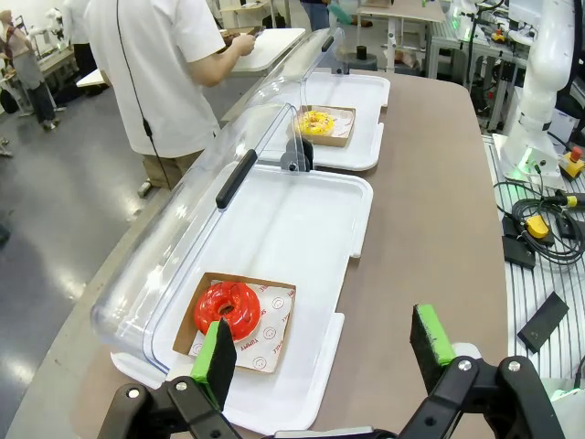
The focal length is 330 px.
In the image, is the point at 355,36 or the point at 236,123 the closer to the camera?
the point at 236,123

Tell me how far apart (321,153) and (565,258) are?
0.633 meters

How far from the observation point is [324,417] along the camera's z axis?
1.182 feet

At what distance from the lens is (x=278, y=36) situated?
4.679 feet

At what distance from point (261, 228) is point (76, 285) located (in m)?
1.536

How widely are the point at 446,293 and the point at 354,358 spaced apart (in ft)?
0.577

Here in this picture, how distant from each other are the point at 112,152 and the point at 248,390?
2552mm

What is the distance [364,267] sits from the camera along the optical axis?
0.504 meters

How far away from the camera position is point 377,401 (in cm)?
36.8

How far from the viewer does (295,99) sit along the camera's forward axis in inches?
21.37

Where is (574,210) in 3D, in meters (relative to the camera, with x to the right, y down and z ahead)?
(0.813, -0.039, 0.704)

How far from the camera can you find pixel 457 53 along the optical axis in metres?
2.462

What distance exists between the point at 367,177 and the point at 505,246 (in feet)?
1.224

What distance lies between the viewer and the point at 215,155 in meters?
0.423

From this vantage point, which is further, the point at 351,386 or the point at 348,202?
the point at 348,202

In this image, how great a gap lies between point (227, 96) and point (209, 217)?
2616 mm

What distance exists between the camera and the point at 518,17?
1.594m

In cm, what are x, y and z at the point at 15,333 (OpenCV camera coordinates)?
(-156.0, 61.6, 133.2)

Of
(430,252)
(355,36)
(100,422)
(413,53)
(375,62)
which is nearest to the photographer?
(100,422)

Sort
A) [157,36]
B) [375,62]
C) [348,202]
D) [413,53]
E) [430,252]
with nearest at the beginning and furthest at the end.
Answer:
1. [430,252]
2. [348,202]
3. [157,36]
4. [375,62]
5. [413,53]

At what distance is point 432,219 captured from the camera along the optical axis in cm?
56.0

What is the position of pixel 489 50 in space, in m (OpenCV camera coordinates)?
(1.337, -1.173, 1.744)

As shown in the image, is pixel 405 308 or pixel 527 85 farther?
pixel 527 85
